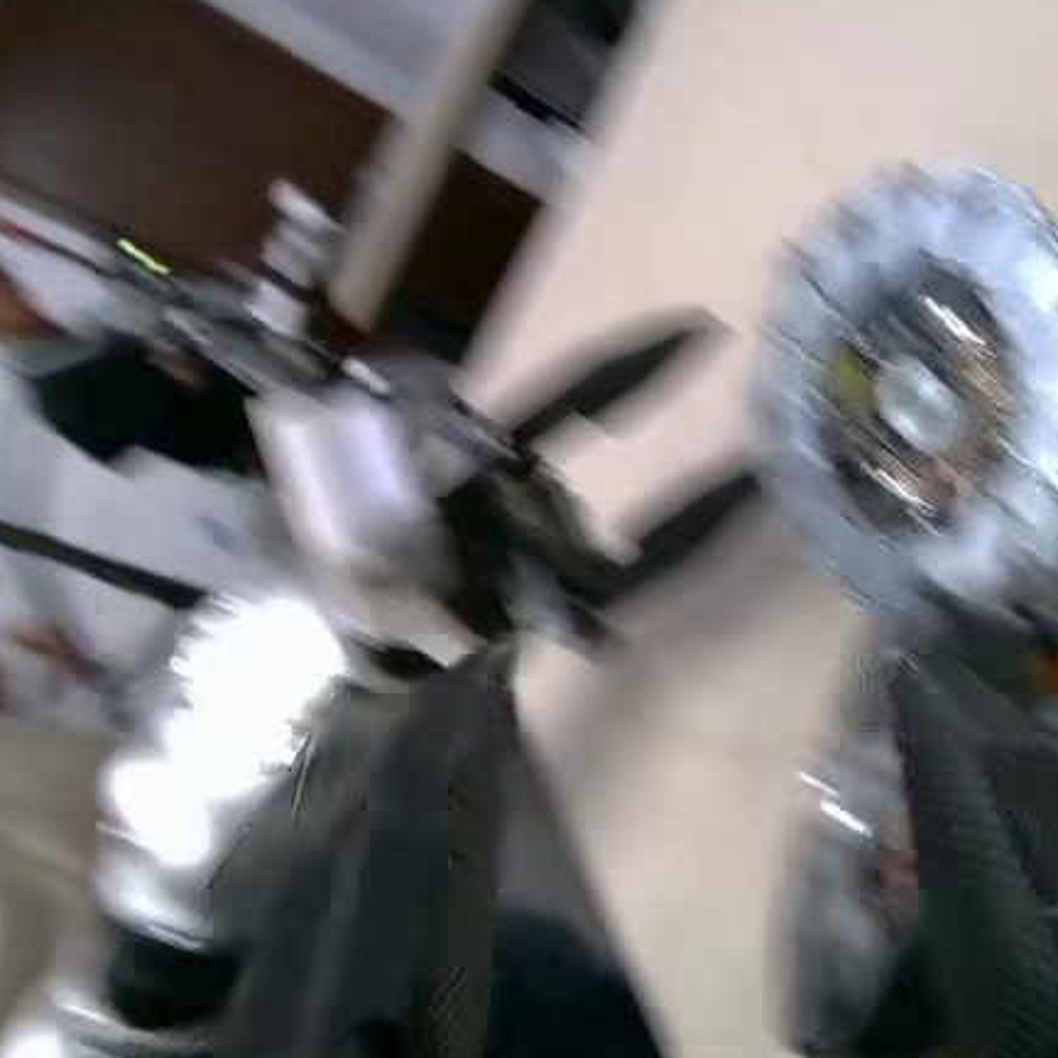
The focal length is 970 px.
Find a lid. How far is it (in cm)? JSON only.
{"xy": [944, 388], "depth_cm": 17.1}
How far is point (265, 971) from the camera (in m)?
0.063
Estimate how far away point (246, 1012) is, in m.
0.060
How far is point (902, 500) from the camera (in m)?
0.176
